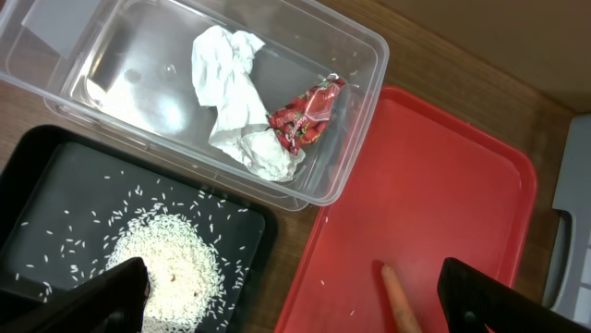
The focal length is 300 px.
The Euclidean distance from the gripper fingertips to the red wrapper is 273mm.
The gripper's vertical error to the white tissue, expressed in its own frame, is 42mm up.
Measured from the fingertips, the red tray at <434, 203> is 374mm away.
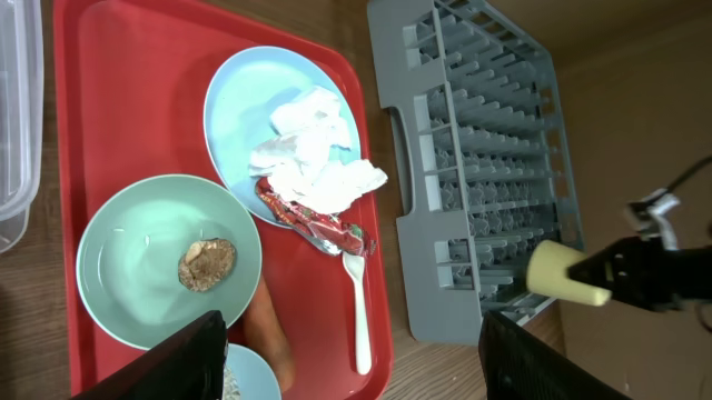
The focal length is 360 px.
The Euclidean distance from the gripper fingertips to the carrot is 229mm.
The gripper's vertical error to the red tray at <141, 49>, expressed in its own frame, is 55mm up.
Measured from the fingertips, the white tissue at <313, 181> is 266mm away.
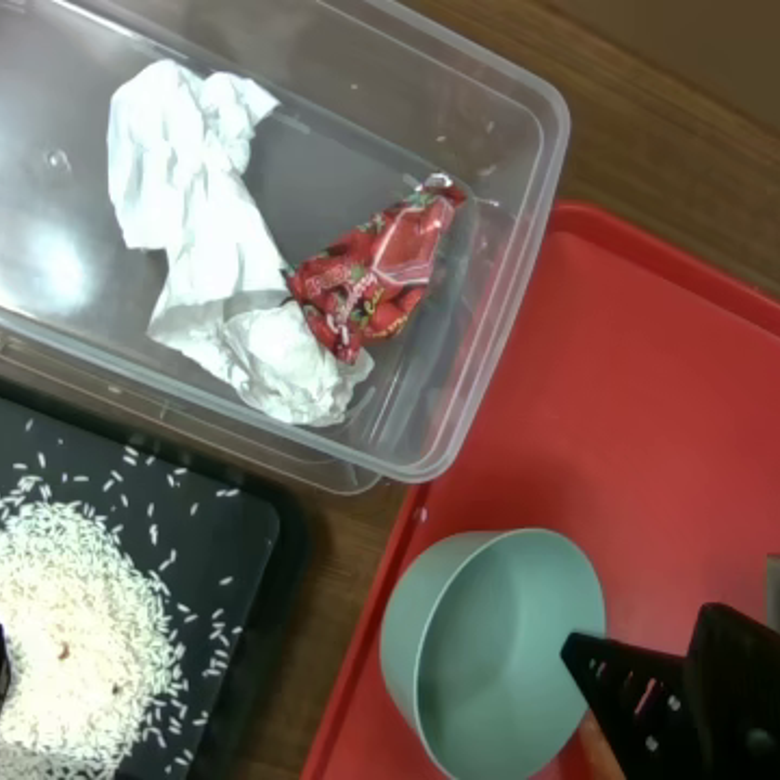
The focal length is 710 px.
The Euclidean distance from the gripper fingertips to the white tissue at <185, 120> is 300mm.
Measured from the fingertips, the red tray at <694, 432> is 385mm away.
